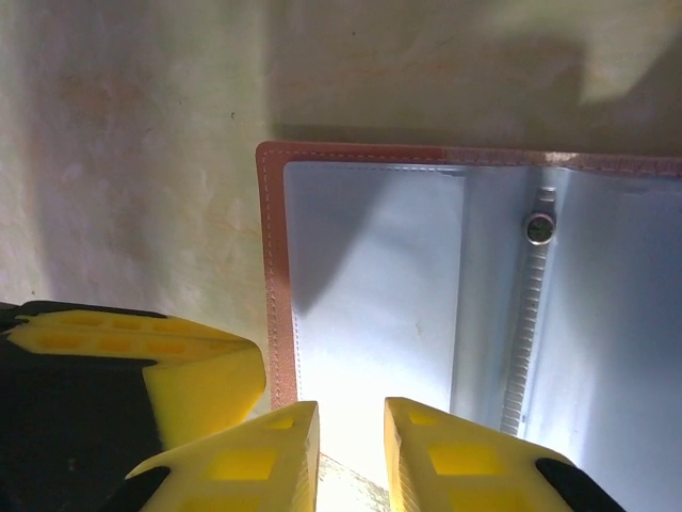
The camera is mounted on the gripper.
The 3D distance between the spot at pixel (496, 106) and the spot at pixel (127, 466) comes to 12 centimeters.
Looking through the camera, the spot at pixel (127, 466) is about 9 centimeters away.
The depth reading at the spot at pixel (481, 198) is 9 centimeters.
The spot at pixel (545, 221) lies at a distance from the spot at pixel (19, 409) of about 12 centimeters.
